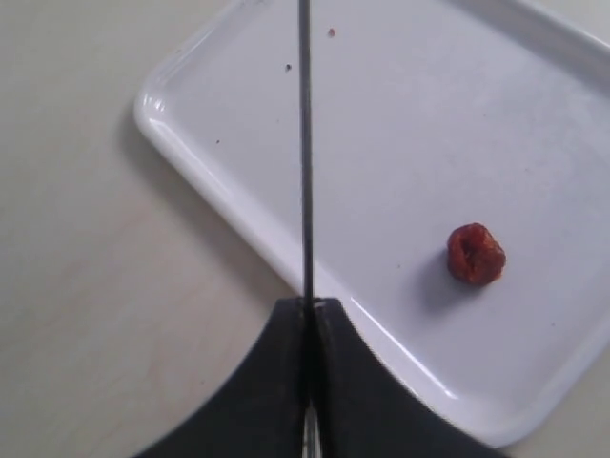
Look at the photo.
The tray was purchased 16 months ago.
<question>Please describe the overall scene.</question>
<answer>A white tray with rounded corners lies on a beige surface, holding a small, dark red, lumpy object and a few tiny specks. A long, thin rod extends up from a dark gripper at the bottom of the view and passes in front of the tray.</answer>
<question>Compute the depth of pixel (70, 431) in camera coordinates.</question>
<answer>roughly 8.7 inches</answer>
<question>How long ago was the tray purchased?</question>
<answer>16 months ago</answer>
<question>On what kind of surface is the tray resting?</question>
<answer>The tray is resting on a plain, beige surface.</answer>
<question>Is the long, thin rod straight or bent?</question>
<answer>Straight</answer>
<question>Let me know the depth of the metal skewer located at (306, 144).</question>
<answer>roughly 9.9 inches</answer>
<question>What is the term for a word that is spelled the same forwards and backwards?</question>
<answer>A palindrome</answer>
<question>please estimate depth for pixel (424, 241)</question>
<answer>roughly 8.8 inches</answer>
